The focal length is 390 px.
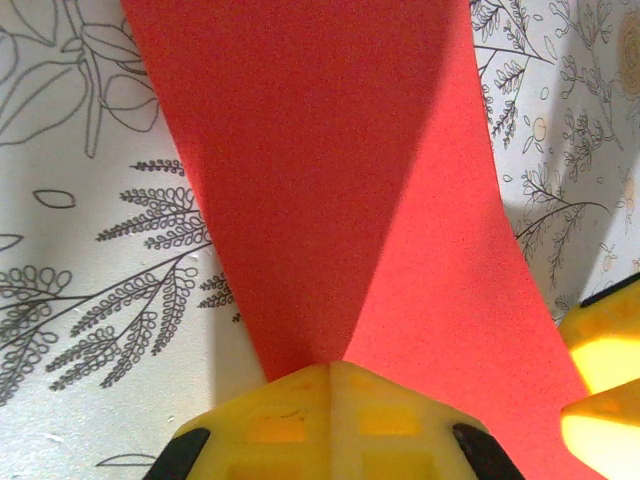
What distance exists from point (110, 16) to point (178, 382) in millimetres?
67

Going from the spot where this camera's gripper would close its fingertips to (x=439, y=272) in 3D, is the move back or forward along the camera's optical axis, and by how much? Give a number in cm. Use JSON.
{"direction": "forward", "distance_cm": 2.4}

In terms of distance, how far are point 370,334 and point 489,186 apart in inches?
2.56

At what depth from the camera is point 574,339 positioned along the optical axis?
0.473 feet

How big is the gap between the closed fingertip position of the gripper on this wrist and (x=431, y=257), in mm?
47

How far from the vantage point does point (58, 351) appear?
0.064m

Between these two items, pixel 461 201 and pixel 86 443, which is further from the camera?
pixel 461 201

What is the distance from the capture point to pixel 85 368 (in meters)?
0.066

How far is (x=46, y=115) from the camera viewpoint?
61 millimetres

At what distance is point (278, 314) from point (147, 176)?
0.039 meters

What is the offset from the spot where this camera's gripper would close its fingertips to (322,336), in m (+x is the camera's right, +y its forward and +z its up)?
(-0.002, 0.000, 0.011)

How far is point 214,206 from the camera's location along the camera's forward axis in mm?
77

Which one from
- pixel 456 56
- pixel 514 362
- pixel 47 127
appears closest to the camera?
pixel 47 127

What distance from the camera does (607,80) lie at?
0.175 meters

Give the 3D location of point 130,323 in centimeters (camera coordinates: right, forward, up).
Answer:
(-3.5, 7.0, -1.5)

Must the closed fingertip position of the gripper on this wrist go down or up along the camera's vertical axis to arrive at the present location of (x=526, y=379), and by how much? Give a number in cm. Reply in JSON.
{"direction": "down", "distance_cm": 1.8}

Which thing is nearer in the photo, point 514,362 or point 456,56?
point 456,56

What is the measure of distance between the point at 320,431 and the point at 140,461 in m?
0.037

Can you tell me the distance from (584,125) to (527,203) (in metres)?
0.055

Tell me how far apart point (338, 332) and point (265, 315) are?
0.069ft

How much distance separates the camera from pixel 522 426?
149 mm

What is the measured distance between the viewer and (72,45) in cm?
6.2

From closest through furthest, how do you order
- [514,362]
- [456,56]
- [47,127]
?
[47,127] < [456,56] < [514,362]

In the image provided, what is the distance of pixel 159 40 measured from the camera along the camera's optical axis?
69 mm

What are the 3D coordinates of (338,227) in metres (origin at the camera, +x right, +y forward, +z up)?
(0.004, 0.095, 0.003)

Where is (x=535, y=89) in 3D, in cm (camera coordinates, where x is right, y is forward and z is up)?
(7.8, 14.1, 5.5)
